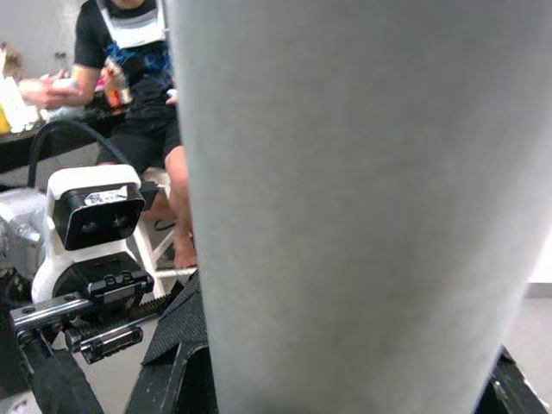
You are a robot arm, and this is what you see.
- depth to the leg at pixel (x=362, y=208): 1.8 inches
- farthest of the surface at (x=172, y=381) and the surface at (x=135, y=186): The surface at (x=135, y=186)
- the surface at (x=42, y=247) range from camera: 9.0 inches
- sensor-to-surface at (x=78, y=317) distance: 8.0 inches
